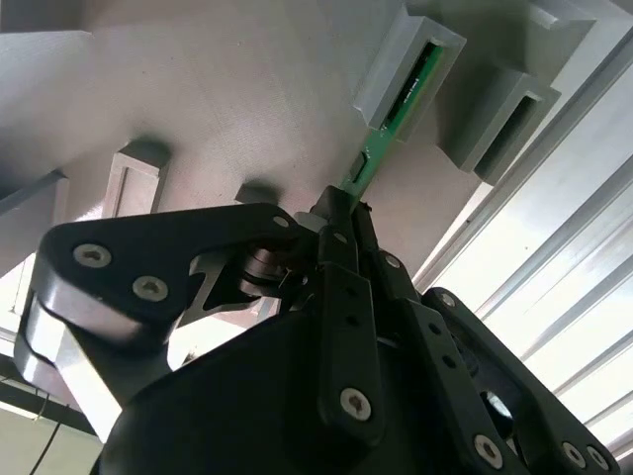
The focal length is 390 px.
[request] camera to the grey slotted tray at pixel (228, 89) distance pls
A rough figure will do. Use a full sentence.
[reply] The depth of the grey slotted tray at pixel (228, 89) is 14 cm.
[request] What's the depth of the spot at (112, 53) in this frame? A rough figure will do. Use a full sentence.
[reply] From where the picture was taken, the spot at (112, 53) is about 14 cm away.
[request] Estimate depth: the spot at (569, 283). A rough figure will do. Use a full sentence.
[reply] The camera sees the spot at (569, 283) at a depth of 19 cm.
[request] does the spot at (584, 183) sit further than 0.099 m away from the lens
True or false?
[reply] true
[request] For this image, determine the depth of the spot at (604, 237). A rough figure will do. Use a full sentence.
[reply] The spot at (604, 237) has a depth from the camera of 18 cm.
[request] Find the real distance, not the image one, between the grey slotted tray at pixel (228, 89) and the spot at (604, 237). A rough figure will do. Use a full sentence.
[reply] In the real scene, the grey slotted tray at pixel (228, 89) and the spot at (604, 237) are separated by 18 cm, point to point.
